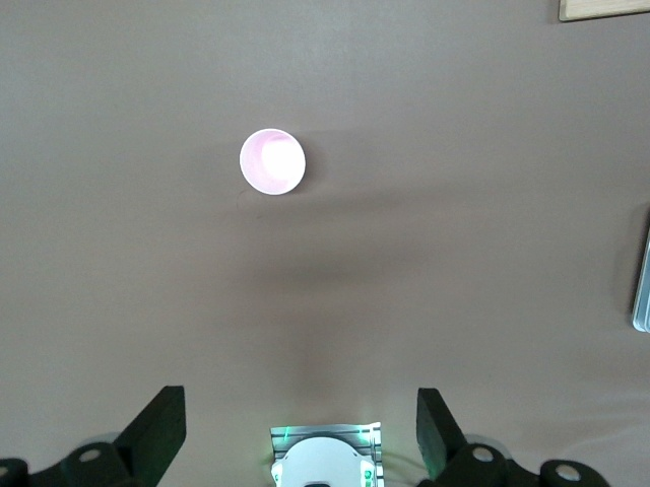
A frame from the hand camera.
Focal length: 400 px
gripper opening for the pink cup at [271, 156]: 8cm
